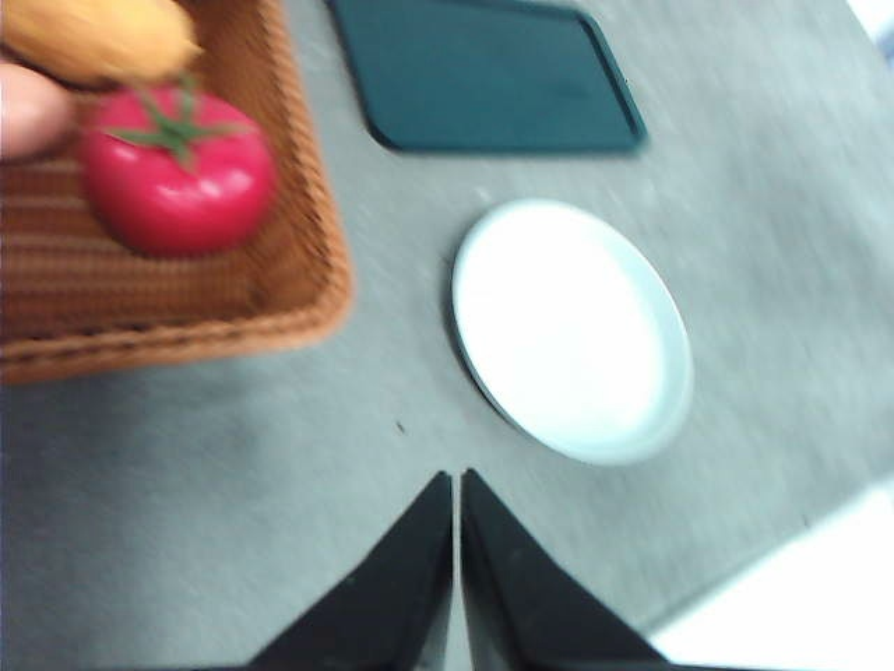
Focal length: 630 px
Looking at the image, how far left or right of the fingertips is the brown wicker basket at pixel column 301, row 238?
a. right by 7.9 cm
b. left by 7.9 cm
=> b
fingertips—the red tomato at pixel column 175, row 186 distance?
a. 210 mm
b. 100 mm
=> a
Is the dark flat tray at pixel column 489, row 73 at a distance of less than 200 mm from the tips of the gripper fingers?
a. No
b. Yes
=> a
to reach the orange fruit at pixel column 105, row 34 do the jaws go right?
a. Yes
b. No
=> b
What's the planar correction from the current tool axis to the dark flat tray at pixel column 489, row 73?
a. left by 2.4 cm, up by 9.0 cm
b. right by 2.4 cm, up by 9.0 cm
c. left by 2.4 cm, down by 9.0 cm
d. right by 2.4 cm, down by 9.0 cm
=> b
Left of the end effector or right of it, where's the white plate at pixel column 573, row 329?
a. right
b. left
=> a
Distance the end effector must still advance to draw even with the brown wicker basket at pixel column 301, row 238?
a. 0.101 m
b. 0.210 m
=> b
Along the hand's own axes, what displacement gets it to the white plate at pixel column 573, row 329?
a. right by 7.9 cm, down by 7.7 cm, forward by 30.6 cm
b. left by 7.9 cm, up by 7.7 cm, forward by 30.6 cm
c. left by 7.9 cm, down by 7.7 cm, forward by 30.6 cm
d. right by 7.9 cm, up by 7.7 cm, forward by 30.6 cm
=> a
